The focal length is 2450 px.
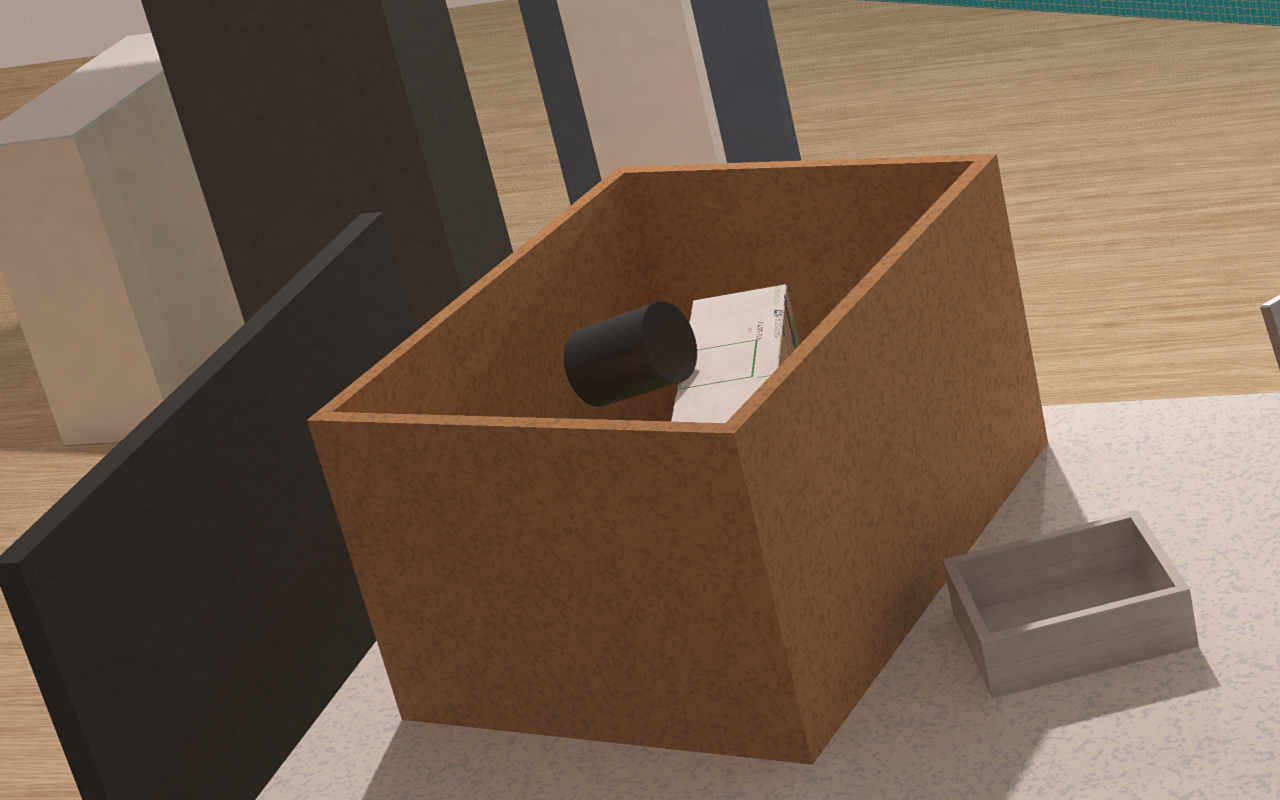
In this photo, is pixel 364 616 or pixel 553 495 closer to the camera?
pixel 553 495

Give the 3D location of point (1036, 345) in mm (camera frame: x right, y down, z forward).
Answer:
(621, -85, 3833)

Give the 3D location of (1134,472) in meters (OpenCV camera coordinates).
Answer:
(0.336, 0.049, 1.666)

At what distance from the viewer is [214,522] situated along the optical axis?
1.67 metres

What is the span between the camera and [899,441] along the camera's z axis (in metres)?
1.53

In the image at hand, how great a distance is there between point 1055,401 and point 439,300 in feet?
3.17

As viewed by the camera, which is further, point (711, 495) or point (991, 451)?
point (991, 451)

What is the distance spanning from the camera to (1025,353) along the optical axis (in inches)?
66.79

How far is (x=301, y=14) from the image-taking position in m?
3.68

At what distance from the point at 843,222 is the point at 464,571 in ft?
1.33

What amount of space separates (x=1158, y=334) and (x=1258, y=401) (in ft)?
6.84

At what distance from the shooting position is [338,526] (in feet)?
5.97

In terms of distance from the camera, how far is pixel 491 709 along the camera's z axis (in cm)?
154.4

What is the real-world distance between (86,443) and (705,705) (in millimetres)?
3084

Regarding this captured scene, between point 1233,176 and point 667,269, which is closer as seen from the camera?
point 667,269

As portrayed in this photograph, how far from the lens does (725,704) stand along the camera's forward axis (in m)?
1.45

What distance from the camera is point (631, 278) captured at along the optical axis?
5.907 ft

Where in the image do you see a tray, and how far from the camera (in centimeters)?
(1067, 588), 154.2 centimeters
